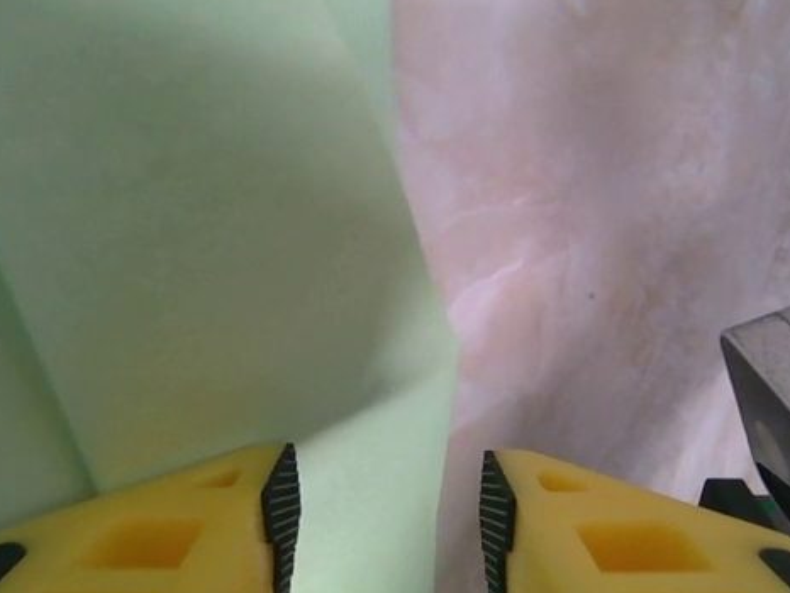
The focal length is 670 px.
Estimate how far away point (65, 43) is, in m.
0.07
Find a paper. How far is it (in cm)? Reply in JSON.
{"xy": [155, 110], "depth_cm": 7.4}
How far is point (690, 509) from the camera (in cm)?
7.2
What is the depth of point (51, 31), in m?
0.07
